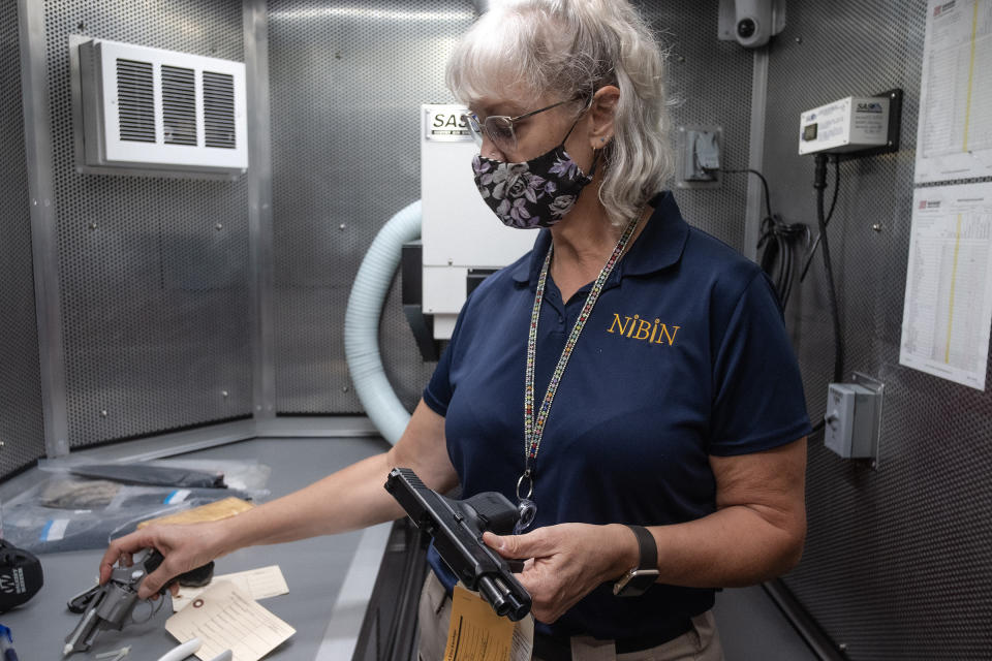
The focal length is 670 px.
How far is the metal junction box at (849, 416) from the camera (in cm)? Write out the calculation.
Opposite edges: (853, 382), (853, 459)
Actual span ≈ 15.6 cm
Span in the image = 459 - 382 = 77 px
Depth = focal length * actual span / span in the image = 670 * 15.6 / 77 = 135.7 cm
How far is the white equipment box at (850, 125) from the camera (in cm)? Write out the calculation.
Opposite edges: (799, 128), (888, 122)
Actual span ≈ 17.4 cm
Span in the image = sqrt((888 - 799)^2 + (128 - 122)^2) = 89 px
Depth = focal length * actual span / span in the image = 670 * 17.4 / 89 = 131.0 cm
